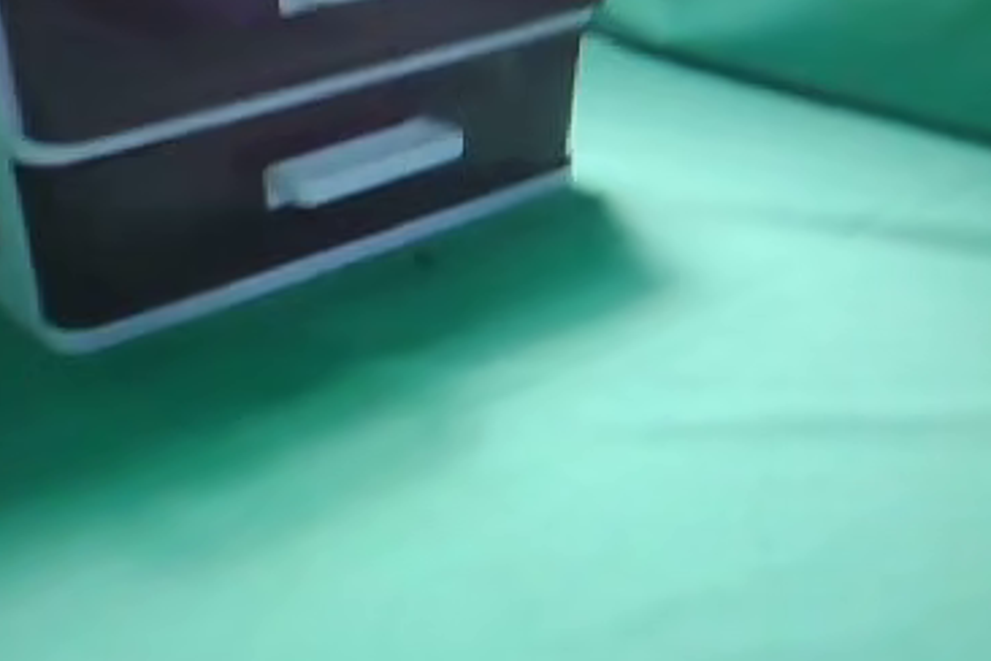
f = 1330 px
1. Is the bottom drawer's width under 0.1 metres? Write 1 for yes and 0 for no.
1
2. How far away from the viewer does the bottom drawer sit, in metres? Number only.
0.620
